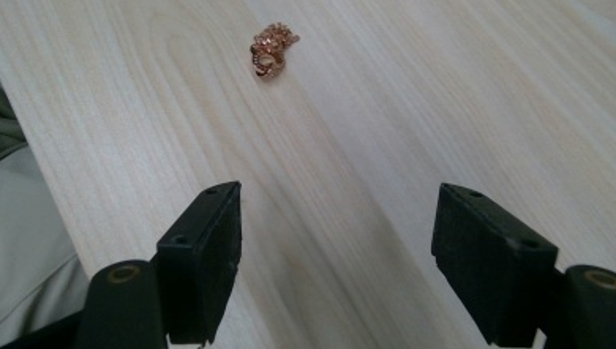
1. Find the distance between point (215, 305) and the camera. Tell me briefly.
Point (215, 305) sits about 0.074 m away.
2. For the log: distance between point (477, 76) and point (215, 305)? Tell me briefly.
About 0.132 m, straight-line.
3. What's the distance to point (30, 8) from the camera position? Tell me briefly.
Estimated at 0.150 m.
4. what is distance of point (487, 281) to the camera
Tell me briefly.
0.073 m, roughly.
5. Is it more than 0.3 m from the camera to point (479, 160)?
No
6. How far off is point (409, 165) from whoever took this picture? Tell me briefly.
0.135 m or so.
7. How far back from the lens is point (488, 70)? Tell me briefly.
It's 0.142 m away.
